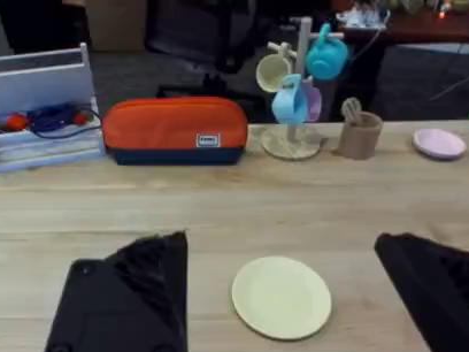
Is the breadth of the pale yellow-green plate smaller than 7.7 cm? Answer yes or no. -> No
